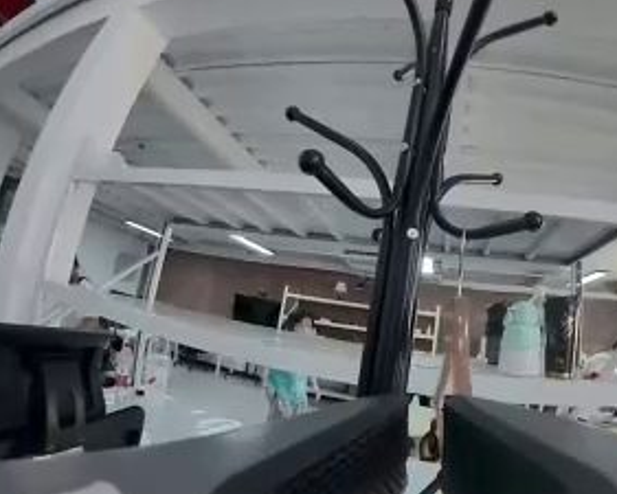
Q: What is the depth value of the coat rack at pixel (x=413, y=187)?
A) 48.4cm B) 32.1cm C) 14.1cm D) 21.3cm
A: B)
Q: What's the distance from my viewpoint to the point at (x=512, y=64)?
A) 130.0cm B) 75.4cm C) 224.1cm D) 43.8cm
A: A)
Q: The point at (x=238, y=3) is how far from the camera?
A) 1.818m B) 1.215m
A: B)
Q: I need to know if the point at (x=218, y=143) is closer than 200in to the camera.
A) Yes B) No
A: A)
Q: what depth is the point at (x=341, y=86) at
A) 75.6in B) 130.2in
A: A)
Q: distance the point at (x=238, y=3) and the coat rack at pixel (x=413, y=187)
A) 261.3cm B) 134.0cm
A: B)
